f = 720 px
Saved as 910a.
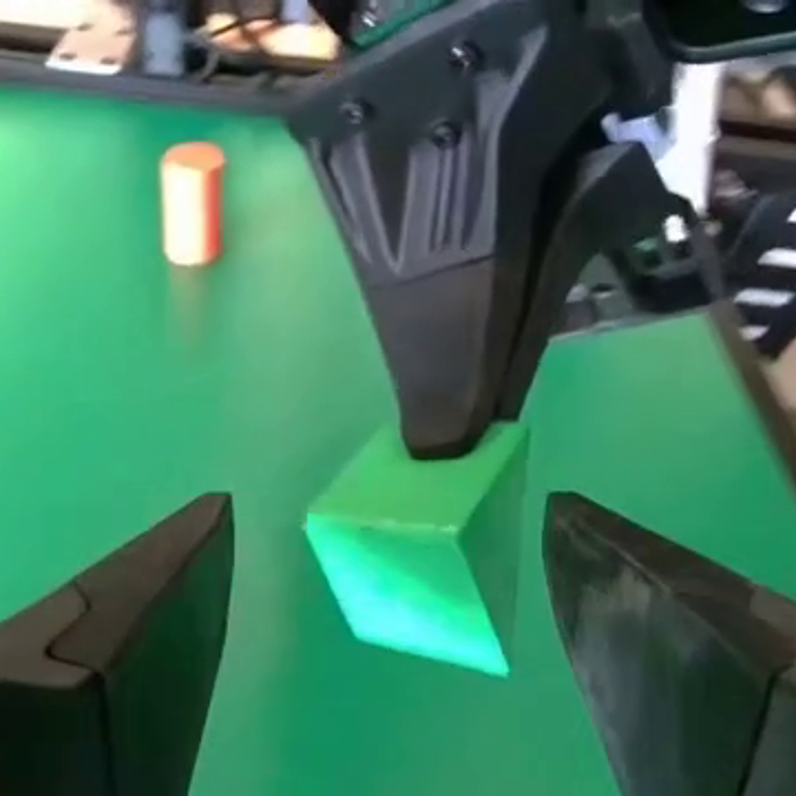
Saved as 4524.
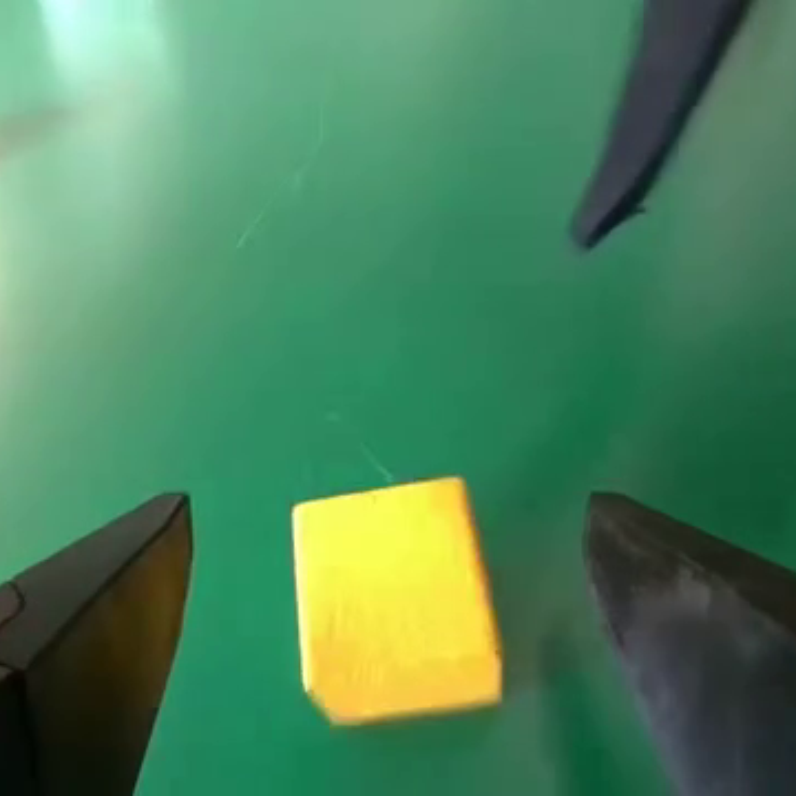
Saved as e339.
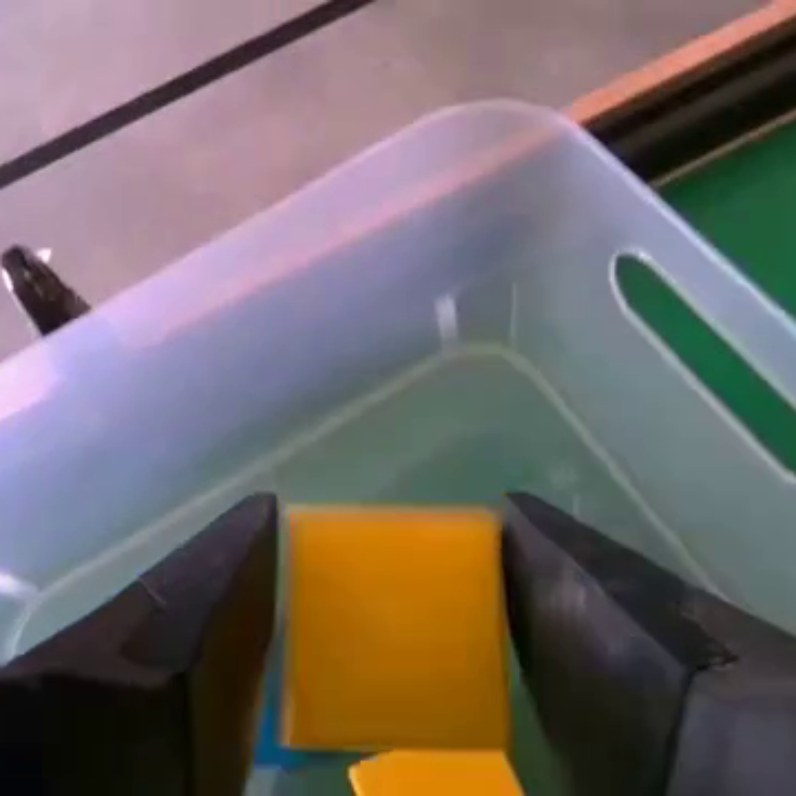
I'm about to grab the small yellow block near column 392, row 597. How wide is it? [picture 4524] 28 millimetres
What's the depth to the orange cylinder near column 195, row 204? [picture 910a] 384 millimetres
